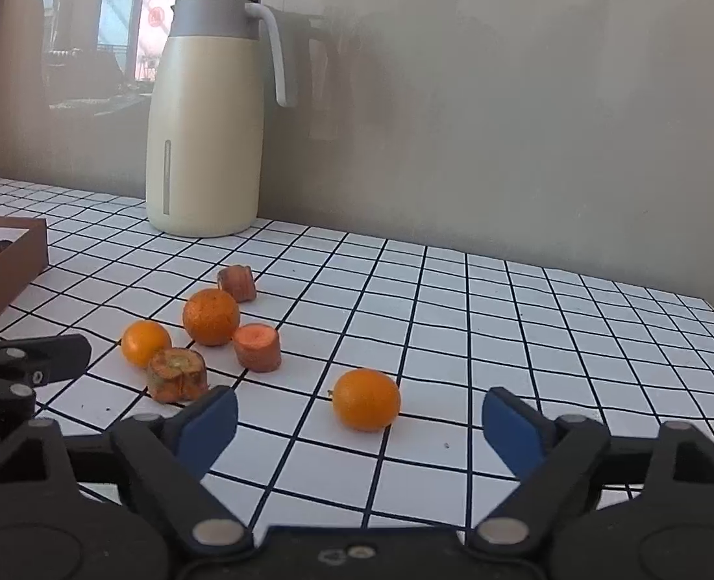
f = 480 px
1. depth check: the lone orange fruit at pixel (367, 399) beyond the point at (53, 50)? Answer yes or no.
no
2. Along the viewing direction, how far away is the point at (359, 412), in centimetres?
The camera is separated from the point at (359, 412) by 25.0 centimeters.
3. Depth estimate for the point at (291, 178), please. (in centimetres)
In this image, the depth of the point at (291, 178) is roughly 60.2 centimeters.
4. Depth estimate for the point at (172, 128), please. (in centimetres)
The camera sees the point at (172, 128) at a depth of 45.8 centimeters.
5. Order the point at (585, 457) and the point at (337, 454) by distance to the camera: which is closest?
In the comparison between the point at (585, 457) and the point at (337, 454), the closer to the camera is the point at (585, 457).
